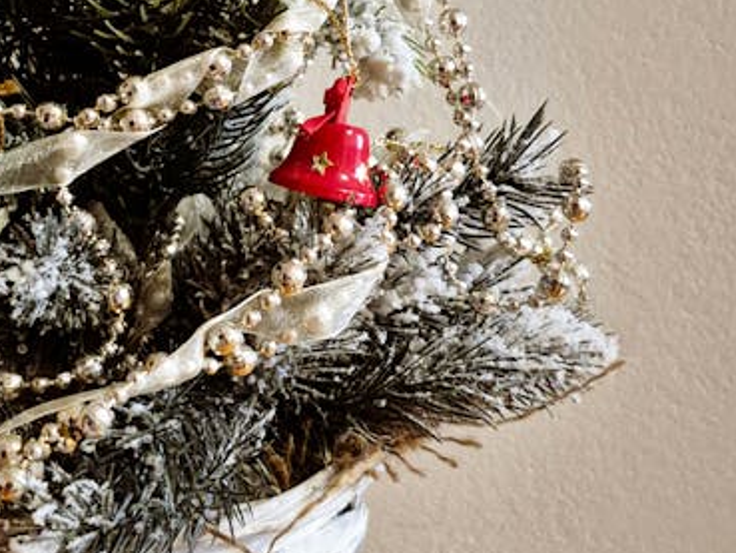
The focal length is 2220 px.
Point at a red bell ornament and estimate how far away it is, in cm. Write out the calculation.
Pixel: (332, 154)
Edges: (330, 200), (336, 80)
Size in the image = √((336 - 330)² + (200 - 80)²) = 120 px
True size ≈ 3.4 cm
Distance = focal length × true size / size in the image = 2220 × 3.4 / 120 = 62.9 cm
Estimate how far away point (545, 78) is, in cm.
79.6
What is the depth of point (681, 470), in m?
0.823
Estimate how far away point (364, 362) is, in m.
0.651
